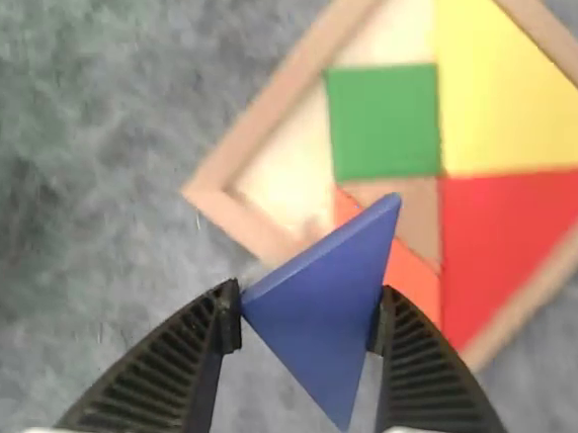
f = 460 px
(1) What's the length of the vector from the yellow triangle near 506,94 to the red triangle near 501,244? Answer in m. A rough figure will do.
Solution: 0.05
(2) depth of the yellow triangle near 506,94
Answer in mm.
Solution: 161
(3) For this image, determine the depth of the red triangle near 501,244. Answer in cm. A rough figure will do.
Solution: 17
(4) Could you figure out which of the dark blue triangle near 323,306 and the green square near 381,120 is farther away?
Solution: green square
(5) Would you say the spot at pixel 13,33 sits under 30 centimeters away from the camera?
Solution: Yes
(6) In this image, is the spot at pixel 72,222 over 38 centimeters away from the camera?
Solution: No
